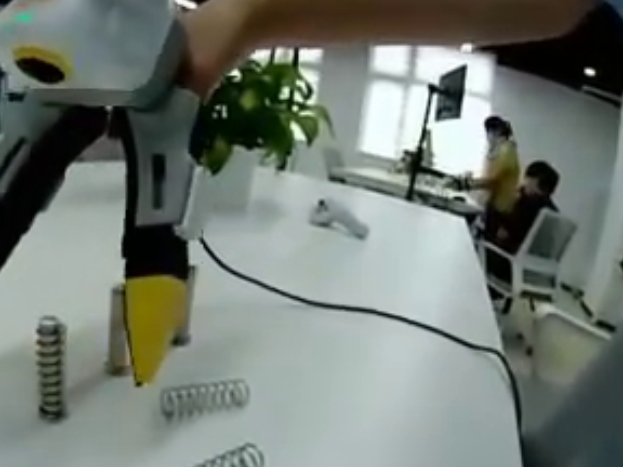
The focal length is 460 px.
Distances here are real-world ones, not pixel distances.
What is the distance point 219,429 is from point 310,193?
1.208m

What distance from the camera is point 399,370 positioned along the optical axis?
0.356 meters

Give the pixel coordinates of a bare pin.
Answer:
(120, 331)

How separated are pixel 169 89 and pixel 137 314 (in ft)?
0.341

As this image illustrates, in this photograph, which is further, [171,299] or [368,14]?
[368,14]

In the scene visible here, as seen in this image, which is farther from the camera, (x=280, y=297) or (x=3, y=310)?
(x=280, y=297)

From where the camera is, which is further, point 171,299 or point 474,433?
point 474,433

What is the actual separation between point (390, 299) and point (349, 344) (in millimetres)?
168

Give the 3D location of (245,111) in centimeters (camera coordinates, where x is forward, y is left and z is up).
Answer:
(78.4, 10.7, 21.7)

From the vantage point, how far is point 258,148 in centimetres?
84.6

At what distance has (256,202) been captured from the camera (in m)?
1.052

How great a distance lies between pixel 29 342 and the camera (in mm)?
263

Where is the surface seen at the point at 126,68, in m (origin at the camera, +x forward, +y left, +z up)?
(0.169, 0.071, 0.071)

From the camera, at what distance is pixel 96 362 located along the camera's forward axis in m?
0.265

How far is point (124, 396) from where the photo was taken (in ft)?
0.778

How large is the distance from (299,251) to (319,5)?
45.7cm

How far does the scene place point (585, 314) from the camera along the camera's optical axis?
3.855 meters

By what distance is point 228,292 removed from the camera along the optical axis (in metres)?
0.444
